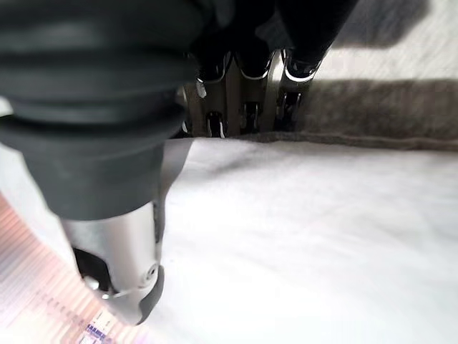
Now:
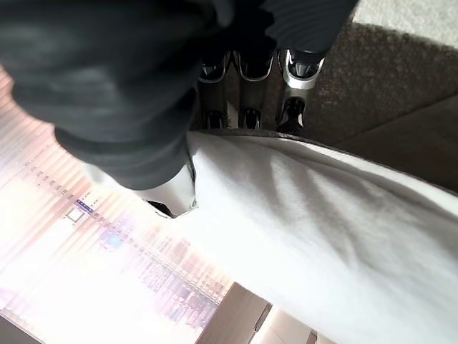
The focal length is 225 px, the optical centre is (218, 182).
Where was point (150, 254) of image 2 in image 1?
out of view
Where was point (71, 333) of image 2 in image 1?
out of view
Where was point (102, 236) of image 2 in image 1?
out of view
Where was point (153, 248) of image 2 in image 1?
out of view
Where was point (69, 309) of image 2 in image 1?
out of view
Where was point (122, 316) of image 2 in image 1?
out of view
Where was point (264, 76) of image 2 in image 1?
on the gripper
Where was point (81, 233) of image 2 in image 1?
out of view
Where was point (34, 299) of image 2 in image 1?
out of view
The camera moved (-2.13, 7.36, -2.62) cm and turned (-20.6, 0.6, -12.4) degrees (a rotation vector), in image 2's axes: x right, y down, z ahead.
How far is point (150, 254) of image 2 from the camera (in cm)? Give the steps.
Match in image 1: out of view, so can't triangulate
Estimated depth ≈ 87.4 cm
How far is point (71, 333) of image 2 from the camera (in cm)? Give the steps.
Match in image 1: out of view, so can't triangulate
Estimated depth ≈ 75.7 cm
